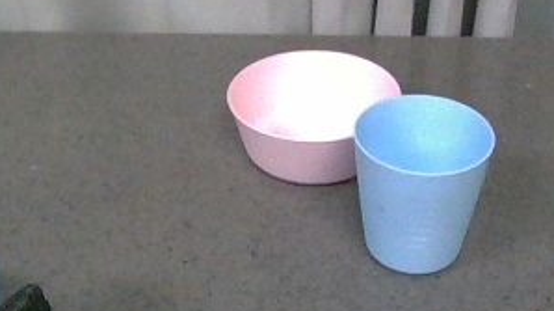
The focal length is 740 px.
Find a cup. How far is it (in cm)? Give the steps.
Pixel: (422, 146)
Edges: (425, 95), (425, 272)
Size in pixels = 272 − 95 = 177 px
True size ≈ 10.2 cm
Depth = focal length × true size / size in pixels = 740 × 10.2 / 177 = 42.6 cm
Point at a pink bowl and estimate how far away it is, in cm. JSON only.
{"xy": [298, 103], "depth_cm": 56.1}
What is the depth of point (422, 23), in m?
0.69
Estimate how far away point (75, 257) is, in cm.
43.9
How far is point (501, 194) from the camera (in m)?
0.48
